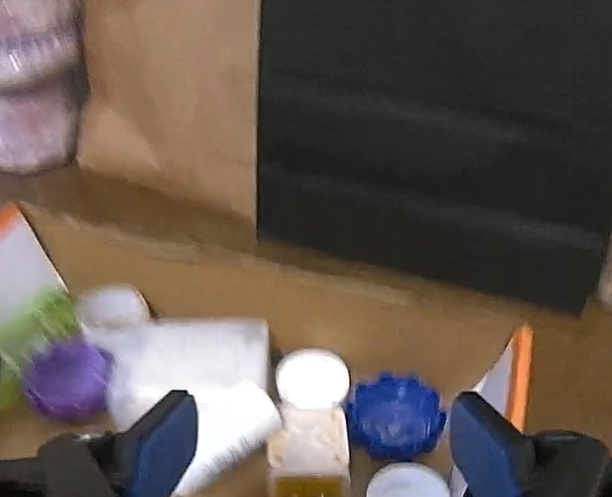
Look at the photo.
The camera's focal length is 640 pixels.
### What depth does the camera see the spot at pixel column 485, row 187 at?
405 millimetres

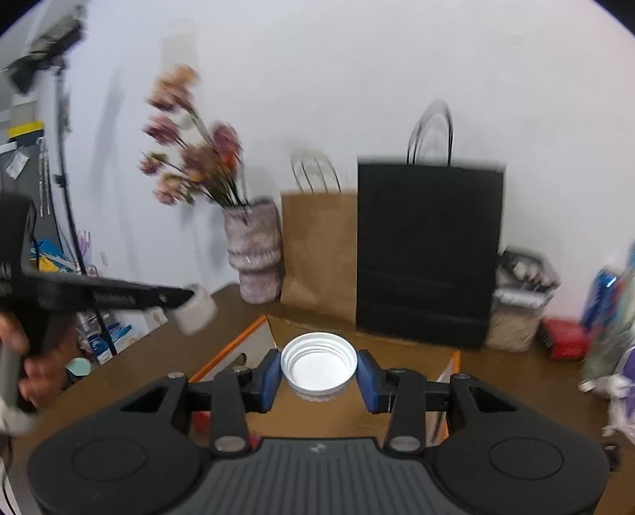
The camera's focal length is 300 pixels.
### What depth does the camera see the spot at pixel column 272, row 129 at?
664 millimetres

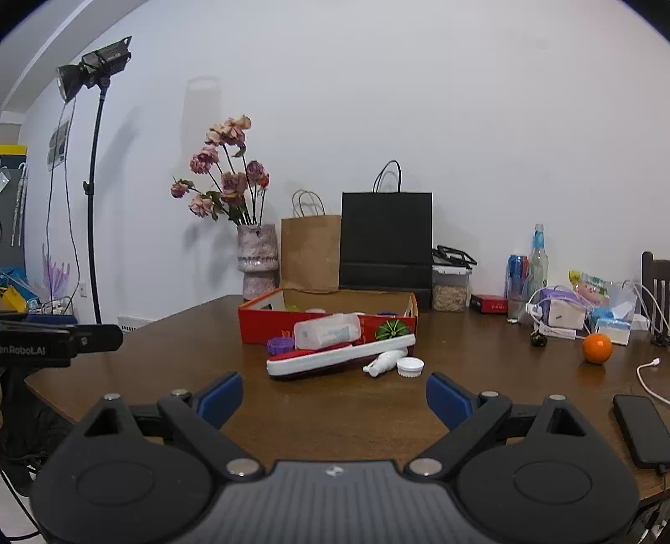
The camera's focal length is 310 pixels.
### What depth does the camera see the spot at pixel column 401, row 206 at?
792 millimetres

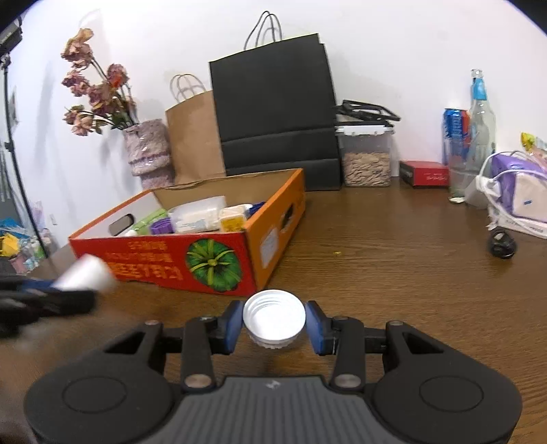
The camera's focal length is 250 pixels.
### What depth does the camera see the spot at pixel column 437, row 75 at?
374 millimetres

